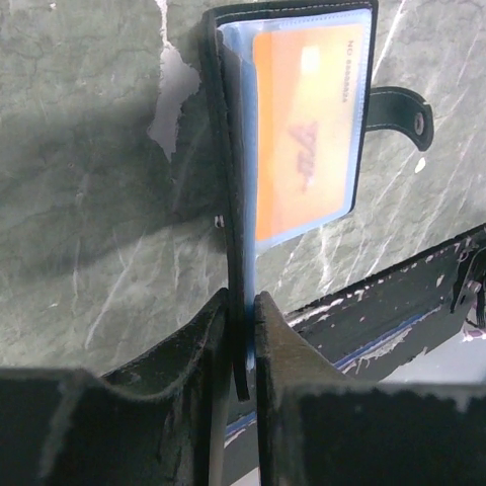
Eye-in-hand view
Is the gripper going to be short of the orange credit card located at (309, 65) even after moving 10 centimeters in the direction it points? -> nope
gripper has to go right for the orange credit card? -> yep
